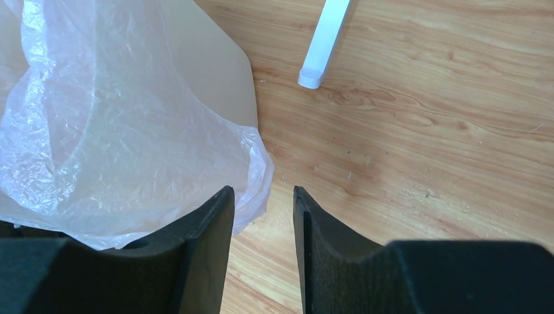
tool tip to the beige bin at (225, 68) - 23.5cm
distance, fingertips to the trash bag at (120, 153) - 9.2cm
